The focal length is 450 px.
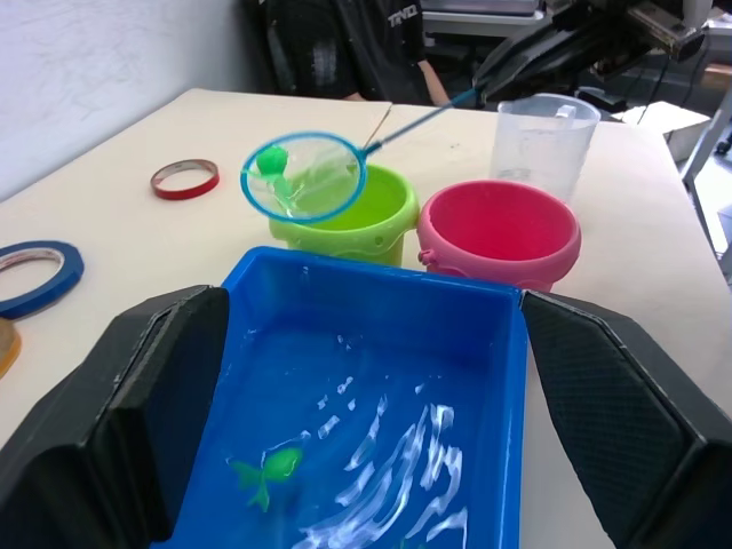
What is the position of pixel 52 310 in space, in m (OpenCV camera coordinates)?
(-0.261, 0.030, 0.373)

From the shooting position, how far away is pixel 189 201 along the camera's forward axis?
1.657 ft

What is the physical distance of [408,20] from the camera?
3.349ft

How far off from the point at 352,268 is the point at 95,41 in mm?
639

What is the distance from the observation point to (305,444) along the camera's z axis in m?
0.25

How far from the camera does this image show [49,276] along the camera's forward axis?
406 millimetres

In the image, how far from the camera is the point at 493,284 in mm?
256

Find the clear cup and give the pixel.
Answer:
(543, 134)

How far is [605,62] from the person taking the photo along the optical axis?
231 mm

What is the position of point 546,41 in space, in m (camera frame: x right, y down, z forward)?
(0.098, -0.126, 0.239)

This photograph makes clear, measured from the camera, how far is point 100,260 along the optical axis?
1.399 ft

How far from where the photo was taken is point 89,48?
2.106 ft

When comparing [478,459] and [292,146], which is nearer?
[478,459]

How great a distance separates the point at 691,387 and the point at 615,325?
0.045 ft

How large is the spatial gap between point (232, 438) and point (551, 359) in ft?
0.71

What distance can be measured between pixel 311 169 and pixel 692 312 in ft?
1.00

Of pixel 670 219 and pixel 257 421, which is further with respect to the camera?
pixel 670 219

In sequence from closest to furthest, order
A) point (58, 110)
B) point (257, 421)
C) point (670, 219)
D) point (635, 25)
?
point (635, 25) < point (257, 421) < point (670, 219) < point (58, 110)
